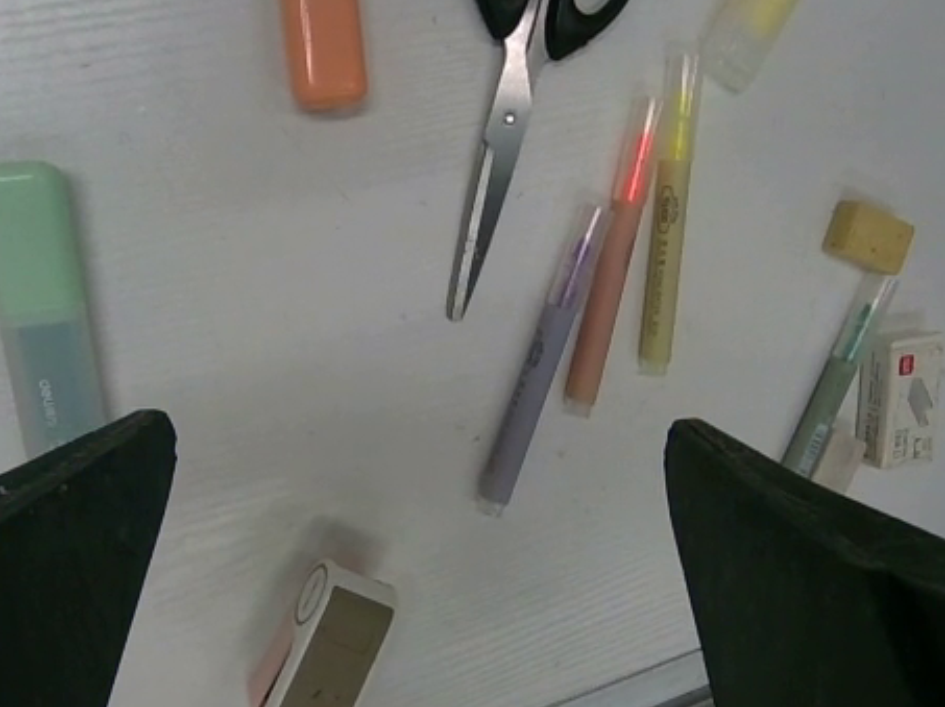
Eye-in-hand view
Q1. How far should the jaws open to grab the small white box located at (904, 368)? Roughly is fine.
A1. approx. 3cm

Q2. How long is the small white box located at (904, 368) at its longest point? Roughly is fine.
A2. approx. 6cm

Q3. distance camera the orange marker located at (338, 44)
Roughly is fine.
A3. approx. 24cm

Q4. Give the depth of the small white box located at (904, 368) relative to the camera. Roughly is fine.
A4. approx. 34cm

